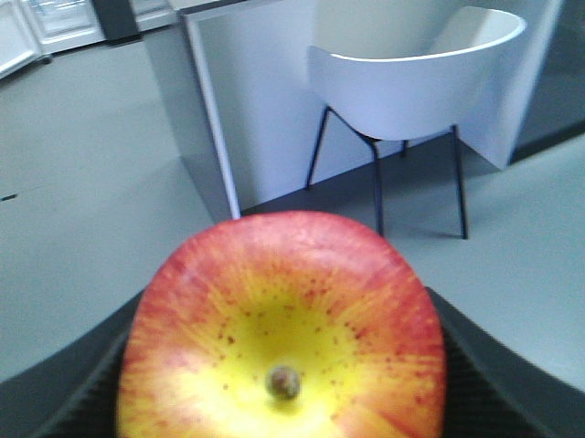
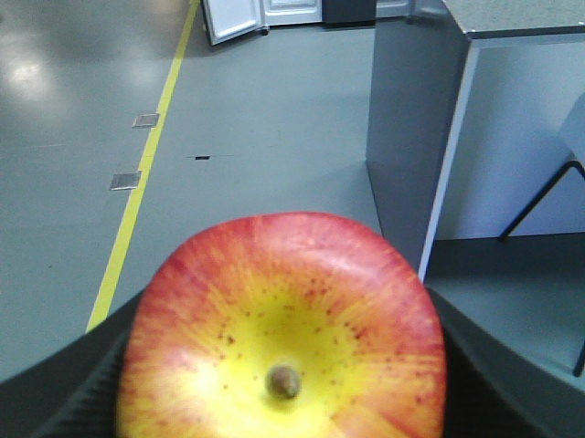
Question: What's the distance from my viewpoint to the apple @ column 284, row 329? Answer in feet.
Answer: 0.3 feet

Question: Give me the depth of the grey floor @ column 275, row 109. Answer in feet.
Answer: 7.4 feet

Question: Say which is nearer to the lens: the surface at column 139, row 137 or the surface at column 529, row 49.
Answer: The surface at column 529, row 49

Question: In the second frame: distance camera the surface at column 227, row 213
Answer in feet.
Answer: 5.8 feet

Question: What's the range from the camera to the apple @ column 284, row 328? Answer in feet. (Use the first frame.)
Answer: 0.3 feet

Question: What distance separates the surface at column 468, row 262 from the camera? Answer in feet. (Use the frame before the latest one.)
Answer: 5.1 feet

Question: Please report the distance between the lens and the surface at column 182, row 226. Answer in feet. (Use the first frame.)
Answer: 5.8 feet

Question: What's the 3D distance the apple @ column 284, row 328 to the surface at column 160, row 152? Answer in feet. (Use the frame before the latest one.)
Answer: 6.9 feet

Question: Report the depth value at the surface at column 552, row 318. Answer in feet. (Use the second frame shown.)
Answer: 4.5 feet

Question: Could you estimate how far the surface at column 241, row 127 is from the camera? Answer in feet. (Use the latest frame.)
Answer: 7.2 feet

